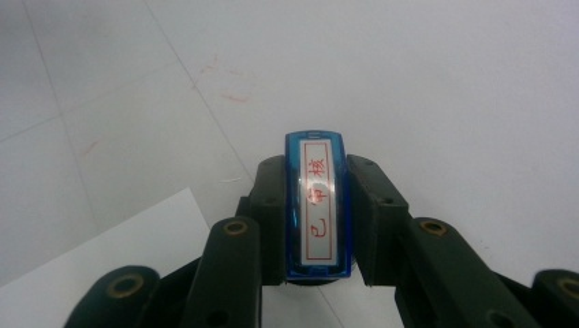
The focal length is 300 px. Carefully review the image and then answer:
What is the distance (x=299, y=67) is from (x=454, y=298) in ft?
0.64

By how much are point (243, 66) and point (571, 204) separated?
22.2cm

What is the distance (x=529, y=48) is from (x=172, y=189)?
271 millimetres

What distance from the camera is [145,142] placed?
0.20m

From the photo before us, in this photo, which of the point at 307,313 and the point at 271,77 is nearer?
the point at 307,313

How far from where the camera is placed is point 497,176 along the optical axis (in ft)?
0.57

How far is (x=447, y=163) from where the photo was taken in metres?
0.18

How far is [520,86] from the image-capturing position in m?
0.20

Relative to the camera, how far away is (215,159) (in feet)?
0.62

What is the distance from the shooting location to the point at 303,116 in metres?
0.20

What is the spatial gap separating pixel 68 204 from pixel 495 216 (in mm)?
251

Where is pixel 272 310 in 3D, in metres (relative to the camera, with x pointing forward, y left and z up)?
(0.150, 0.008, -0.075)

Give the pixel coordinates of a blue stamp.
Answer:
(317, 205)

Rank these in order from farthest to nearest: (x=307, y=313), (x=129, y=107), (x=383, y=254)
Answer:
(x=129, y=107)
(x=307, y=313)
(x=383, y=254)

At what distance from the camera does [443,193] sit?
6.79 inches

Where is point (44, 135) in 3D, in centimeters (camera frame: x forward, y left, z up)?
(20.3, 16.9, 1.9)

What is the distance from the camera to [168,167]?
18.8cm

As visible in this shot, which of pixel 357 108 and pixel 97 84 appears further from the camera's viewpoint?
pixel 97 84
